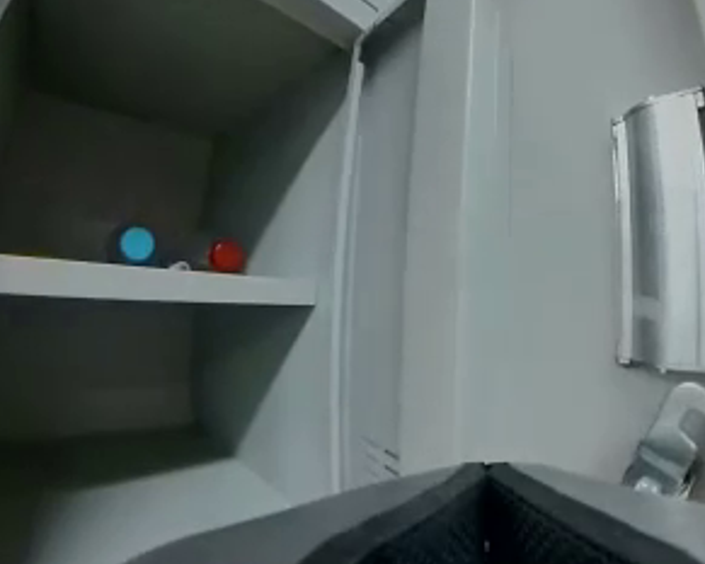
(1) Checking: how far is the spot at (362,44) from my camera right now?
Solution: ~0.290 m
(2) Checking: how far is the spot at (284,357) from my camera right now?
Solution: ~0.354 m
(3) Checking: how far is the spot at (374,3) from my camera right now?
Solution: ~0.284 m
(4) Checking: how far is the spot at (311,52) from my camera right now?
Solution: ~0.316 m
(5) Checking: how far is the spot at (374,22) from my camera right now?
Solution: ~0.280 m
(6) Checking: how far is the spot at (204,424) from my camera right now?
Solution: ~0.528 m
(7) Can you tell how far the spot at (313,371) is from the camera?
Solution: ~0.316 m
